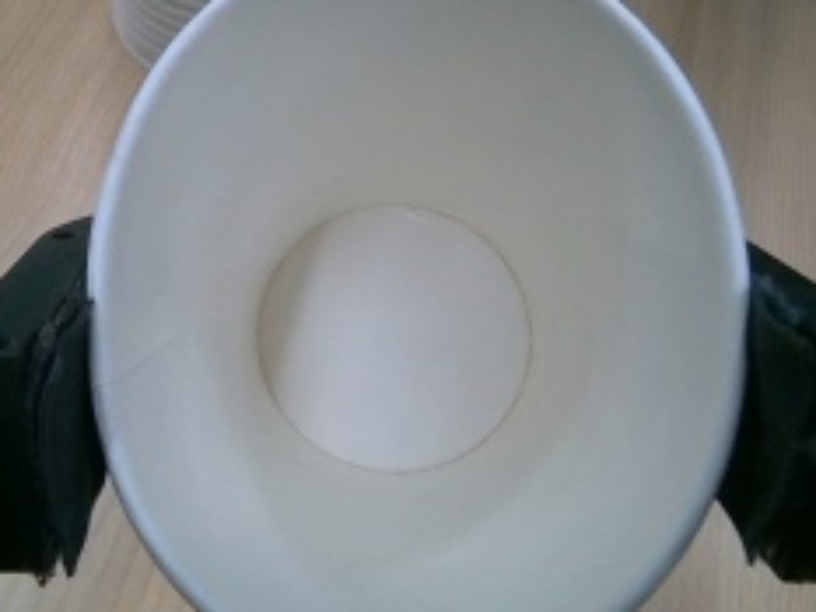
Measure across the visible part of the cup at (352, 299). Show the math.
True size ≈ 6.9 cm
Opposite edges: (96, 299), (744, 299)
Size in pixels = 744 - 96 = 648 px
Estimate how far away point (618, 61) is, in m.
0.09
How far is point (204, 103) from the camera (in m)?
0.09
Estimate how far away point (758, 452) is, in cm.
7.7
